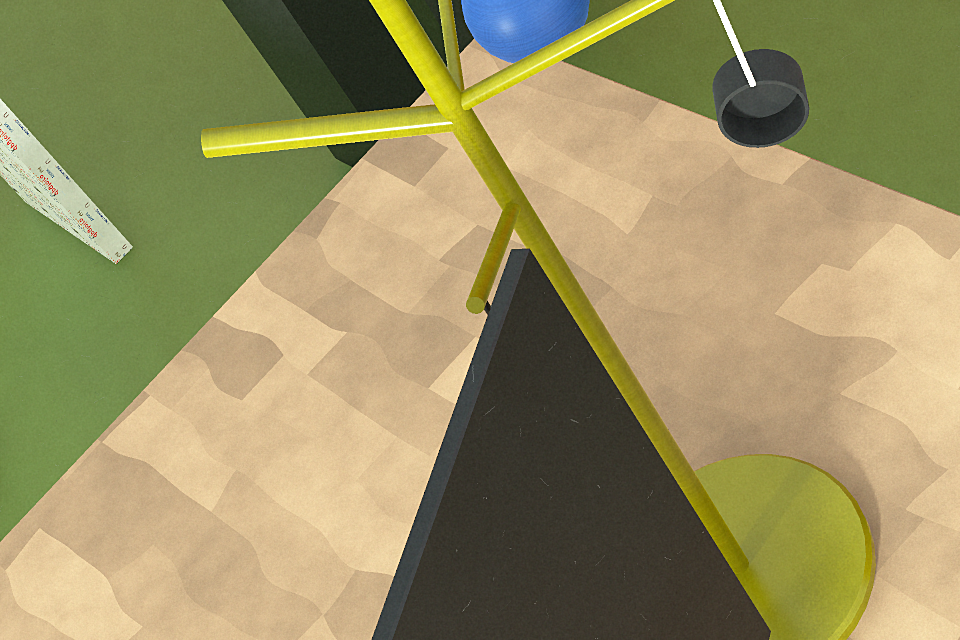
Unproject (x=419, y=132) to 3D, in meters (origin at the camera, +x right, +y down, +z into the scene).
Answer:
(-0.026, -0.080, 0.734)

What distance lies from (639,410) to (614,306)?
31.4cm

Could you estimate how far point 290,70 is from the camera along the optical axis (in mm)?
2507

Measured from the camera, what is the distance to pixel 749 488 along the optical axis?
3.422ft

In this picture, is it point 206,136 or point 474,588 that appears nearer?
point 474,588

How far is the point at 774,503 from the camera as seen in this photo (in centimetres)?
102.9

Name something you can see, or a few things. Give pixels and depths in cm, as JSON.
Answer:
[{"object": "cap", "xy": [761, 102], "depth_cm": 75.1}]

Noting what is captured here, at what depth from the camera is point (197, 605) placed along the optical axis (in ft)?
3.908

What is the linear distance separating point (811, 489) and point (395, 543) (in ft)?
0.945

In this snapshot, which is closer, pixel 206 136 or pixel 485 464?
pixel 485 464

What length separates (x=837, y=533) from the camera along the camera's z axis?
999 mm

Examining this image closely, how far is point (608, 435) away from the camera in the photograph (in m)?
0.713

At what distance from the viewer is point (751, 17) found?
2518mm

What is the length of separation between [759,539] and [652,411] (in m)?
0.169

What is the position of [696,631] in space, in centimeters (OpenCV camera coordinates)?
(10.0, 14.4, 79.4)

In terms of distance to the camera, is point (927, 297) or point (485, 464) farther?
point (927, 297)

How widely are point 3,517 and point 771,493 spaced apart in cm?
176.0

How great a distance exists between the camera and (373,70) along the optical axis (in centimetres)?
242.4
